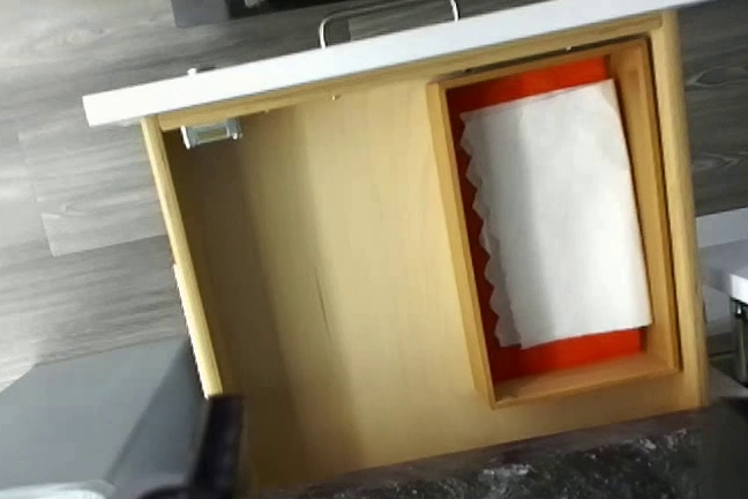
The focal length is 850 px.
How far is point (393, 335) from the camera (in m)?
0.718
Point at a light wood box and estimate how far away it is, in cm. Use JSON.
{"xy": [312, 211], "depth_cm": 68.9}
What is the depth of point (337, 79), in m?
0.587
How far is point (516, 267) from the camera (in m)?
0.690
